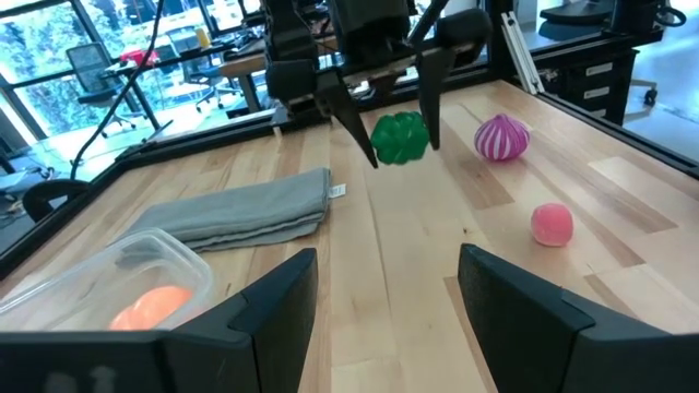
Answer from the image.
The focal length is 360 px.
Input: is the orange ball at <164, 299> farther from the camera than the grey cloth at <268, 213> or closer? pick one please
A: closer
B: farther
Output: A: closer
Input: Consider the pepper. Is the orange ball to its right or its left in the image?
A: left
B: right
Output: A: left
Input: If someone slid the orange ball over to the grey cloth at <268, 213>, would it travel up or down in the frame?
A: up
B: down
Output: A: up
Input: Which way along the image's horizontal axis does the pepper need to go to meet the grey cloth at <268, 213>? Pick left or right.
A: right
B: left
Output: B: left
